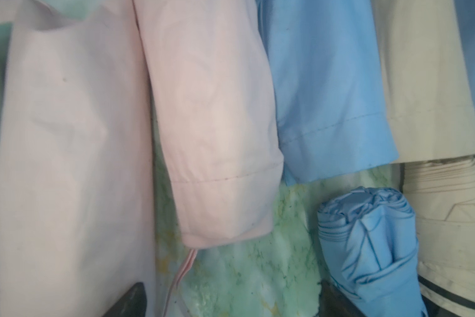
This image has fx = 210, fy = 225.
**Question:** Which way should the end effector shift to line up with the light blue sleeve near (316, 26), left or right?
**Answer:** Right

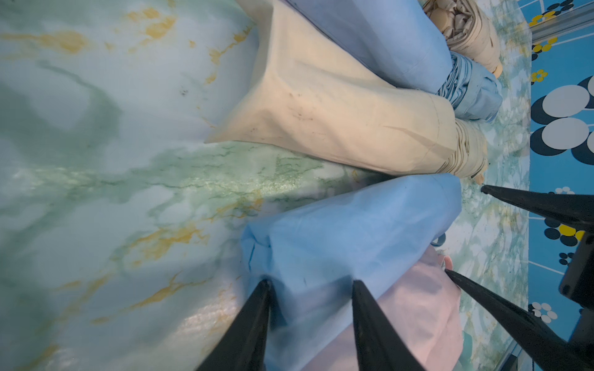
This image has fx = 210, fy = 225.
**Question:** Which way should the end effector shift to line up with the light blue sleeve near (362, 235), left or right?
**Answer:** Right

